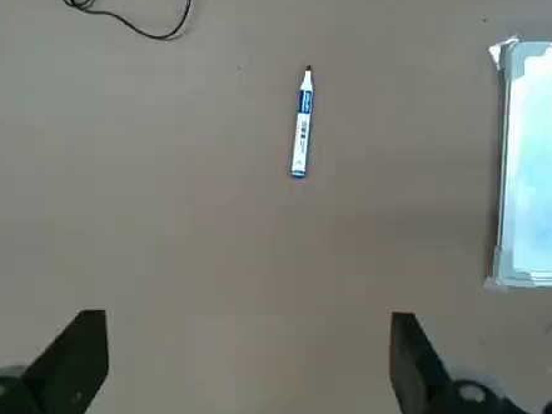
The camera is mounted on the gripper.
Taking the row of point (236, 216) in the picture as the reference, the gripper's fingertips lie below it.
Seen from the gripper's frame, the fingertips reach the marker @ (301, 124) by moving 2.9 centimeters to the right, 4.1 centimeters up and 44.2 centimeters forward.
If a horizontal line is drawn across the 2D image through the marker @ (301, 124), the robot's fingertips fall below it.
